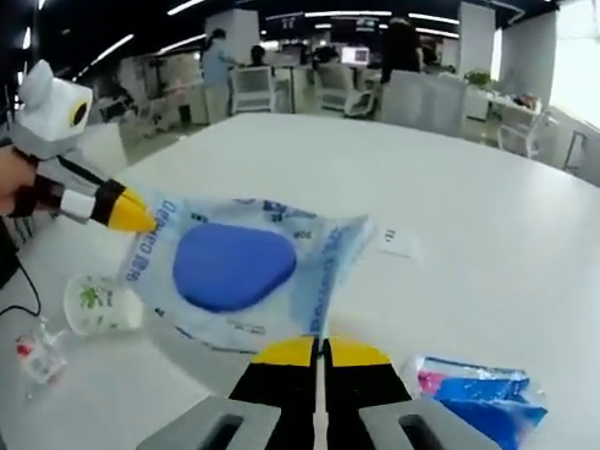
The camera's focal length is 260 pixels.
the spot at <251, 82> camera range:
256 cm
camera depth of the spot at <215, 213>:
23 cm
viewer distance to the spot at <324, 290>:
14 cm
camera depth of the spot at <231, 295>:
17 cm
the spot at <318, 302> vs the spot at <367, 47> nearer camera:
the spot at <318, 302>
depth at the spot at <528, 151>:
154 cm
